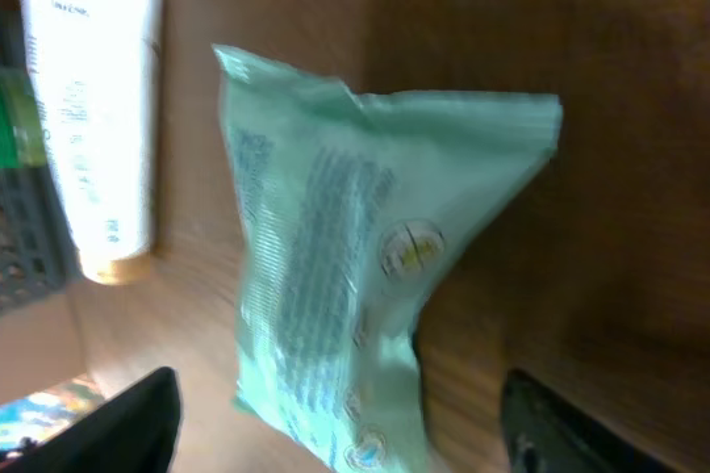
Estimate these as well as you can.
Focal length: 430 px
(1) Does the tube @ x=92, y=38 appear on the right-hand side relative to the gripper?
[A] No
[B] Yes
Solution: A
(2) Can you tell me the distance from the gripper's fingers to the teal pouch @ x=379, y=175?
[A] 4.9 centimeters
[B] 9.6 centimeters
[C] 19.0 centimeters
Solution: A
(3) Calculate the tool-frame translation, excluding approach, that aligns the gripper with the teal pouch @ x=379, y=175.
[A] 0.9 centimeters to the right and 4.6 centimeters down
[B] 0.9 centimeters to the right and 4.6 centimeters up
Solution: B
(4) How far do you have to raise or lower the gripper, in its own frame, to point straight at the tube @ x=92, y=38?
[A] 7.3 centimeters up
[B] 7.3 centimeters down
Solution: A
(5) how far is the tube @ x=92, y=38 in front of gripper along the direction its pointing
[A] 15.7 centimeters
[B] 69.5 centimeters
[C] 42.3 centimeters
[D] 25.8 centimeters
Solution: A
